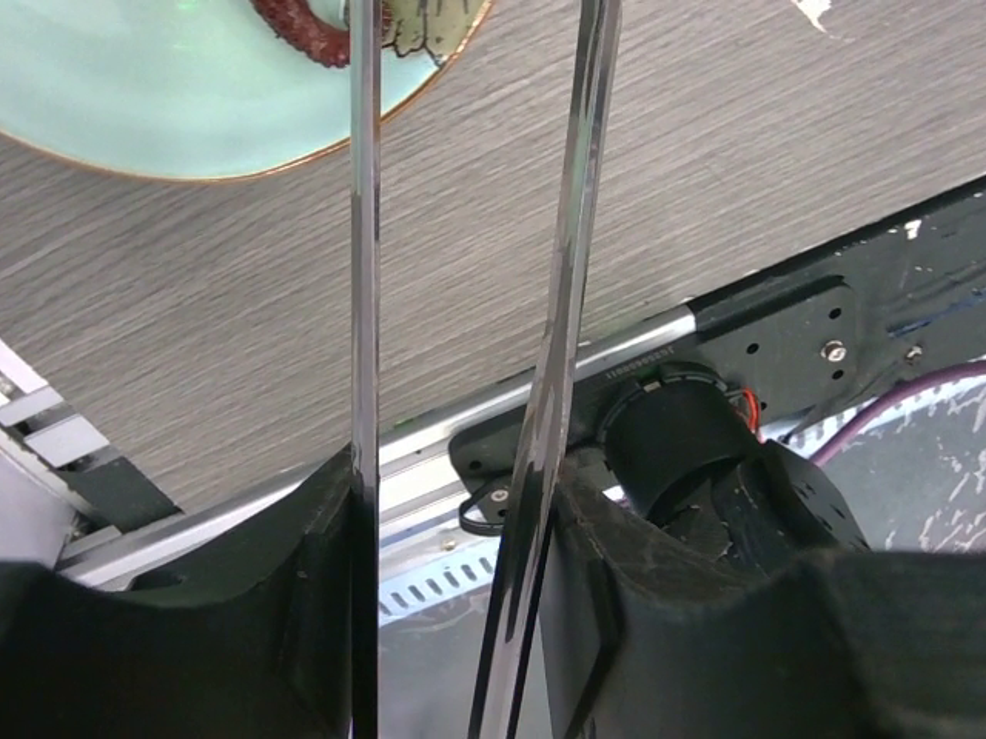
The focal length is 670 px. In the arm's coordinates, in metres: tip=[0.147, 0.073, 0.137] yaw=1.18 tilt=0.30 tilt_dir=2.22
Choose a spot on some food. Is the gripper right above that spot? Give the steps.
Food: at (305, 31)
Going straight down, the gripper lands at: (402, 227)
Gap right in the image ≈ -0.026 m
Gap up in the image ≈ 0.071 m
Image right, in the arm's axes = (cos(yaw), sin(yaw)) = (cos(1.18), sin(1.18)) = (0.381, 0.925)
Image up, in the arm's axes = (-sin(yaw), cos(yaw)) = (-0.925, 0.381)
Move = gap right × image right + gap up × image up = -0.026 × (0.381, 0.925) + 0.071 × (-0.925, 0.381) = (-0.076, 0.003) m
Goal = tip + move = (0.147, 0.073) + (-0.076, 0.003) = (0.071, 0.076) m
Distance to move = √((-0.076)² + 0.003²) = 0.076 m
Lined up (within 0.02 m)? 0.076 ≥ 0.02, so no
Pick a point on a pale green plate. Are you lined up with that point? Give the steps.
Pale green plate: at (156, 88)
Going straight down, the gripper lands at: (402, 227)
Gap right in the image ≈ -0.072 m
Gap up in the image ≈ 0.057 m
Image right, in the arm's axes = (cos(yaw), sin(yaw)) = (cos(1.18), sin(1.18)) = (0.381, 0.925)
Image up, in the arm's axes = (-sin(yaw), cos(yaw)) = (-0.925, 0.381)
Move = gap right × image right + gap up × image up = -0.072 × (0.381, 0.925) + 0.057 × (-0.925, 0.381) = (-0.080, -0.045) m
Goal = tip + move = (0.147, 0.073) + (-0.080, -0.045) = (0.067, 0.028) m
Distance to move = √((-0.080)² + (-0.045)²) = 0.092 m
Lined up (within 0.02 m)? 0.092 ≥ 0.02, so no
